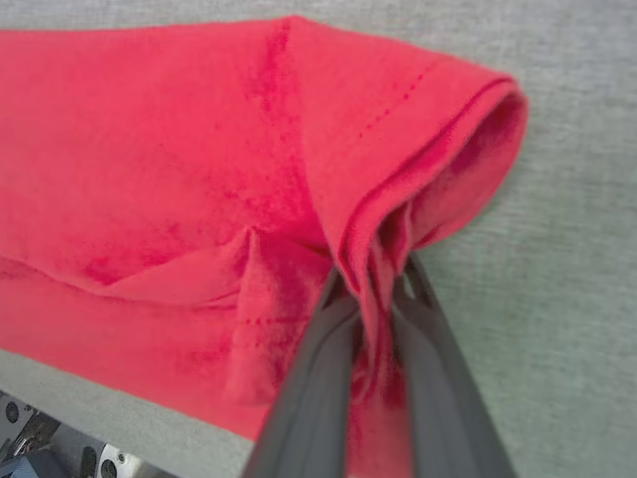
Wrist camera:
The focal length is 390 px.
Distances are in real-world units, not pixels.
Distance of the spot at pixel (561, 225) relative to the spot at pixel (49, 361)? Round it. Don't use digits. twenty-two centimetres
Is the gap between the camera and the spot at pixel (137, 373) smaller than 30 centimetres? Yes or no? yes
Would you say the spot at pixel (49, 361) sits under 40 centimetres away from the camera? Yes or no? yes
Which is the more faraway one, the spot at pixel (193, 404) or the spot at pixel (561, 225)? the spot at pixel (193, 404)
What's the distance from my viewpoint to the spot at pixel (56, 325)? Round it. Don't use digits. eighteen centimetres
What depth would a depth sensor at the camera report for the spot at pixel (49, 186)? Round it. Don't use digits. seventeen centimetres
